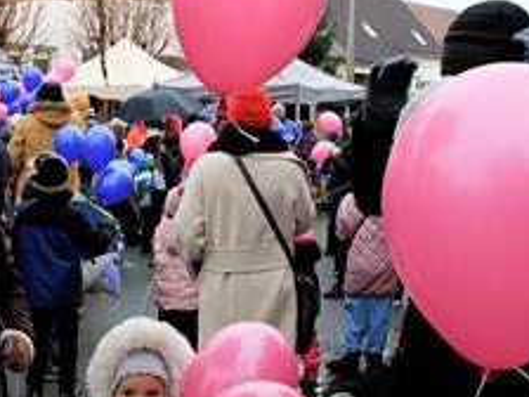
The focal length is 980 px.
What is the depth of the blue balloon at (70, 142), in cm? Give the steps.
Endpoints: (69, 125), (69, 163)
Real size ≈ 33.5 cm
Apparent size = 163 − 125 = 38 px
Depth = focal length × real size ÷ apparent size = 980 × 33.5 ÷ 38 = 863.9 cm
